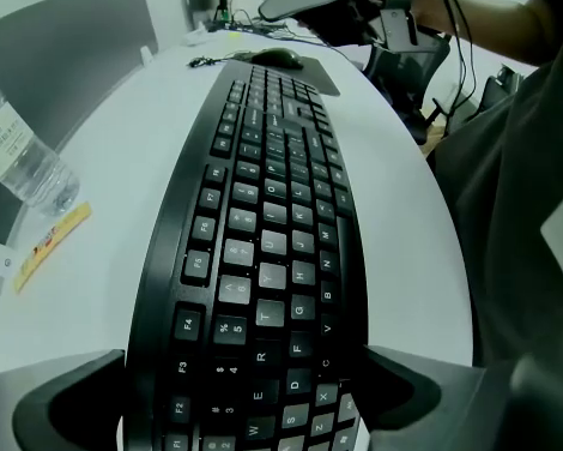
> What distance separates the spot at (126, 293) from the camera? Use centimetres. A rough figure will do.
About 10 cm.
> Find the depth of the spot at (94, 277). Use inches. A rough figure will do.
I'd estimate 4 in.
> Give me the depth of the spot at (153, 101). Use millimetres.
241 mm from the camera.
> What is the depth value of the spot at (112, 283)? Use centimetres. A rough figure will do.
The spot at (112, 283) sits about 11 cm away.
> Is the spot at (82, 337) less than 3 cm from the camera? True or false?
false
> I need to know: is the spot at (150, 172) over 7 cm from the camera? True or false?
true
